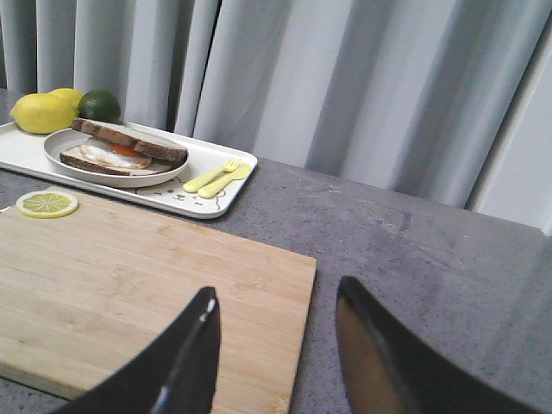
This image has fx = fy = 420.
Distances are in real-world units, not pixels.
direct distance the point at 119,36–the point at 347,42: 43.8 centimeters
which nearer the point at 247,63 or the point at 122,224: the point at 122,224
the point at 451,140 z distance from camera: 78.5 centimeters
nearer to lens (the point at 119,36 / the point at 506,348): the point at 506,348
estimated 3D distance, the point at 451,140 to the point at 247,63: 40.1 centimeters
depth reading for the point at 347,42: 72.5 centimeters
